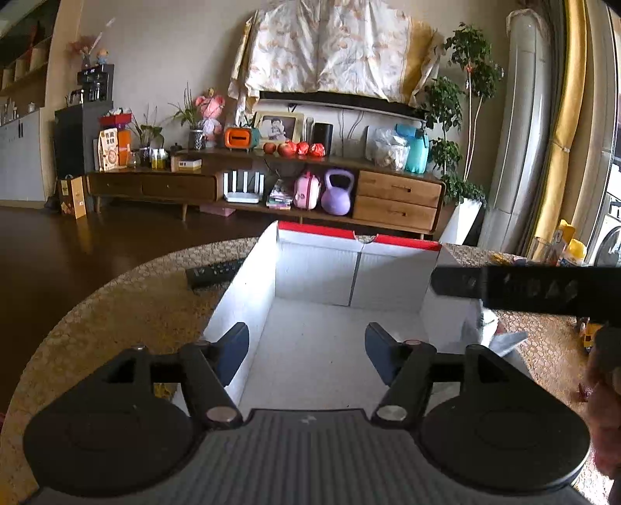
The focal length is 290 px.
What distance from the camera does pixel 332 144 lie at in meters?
1.784

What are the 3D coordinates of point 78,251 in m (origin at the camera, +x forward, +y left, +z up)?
(1.319, 1.356, 0.048)

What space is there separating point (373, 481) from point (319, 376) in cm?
23.6

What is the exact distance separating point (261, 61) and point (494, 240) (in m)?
1.796

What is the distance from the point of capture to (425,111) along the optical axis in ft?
4.718

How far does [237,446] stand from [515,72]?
6.528 ft

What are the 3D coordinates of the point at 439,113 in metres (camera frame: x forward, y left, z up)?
(1.391, -0.748, 0.833)

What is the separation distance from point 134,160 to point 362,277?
207.0cm

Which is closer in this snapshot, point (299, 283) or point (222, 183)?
point (299, 283)

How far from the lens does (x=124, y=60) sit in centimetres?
152.4

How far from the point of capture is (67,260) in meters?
1.229

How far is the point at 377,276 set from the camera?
34.9 cm

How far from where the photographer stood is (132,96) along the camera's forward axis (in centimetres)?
167.9

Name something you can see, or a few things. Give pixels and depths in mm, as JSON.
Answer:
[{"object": "box", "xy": [318, 279], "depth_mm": 359}, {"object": "sideboard", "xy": [268, 182], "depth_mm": 1787}, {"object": "remote", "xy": [213, 272], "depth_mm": 395}, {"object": "table", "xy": [136, 303], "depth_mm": 326}]

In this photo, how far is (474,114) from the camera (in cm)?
140.0

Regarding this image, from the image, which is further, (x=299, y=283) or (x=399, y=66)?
(x=399, y=66)

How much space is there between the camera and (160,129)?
1.779 meters

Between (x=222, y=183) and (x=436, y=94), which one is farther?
(x=222, y=183)
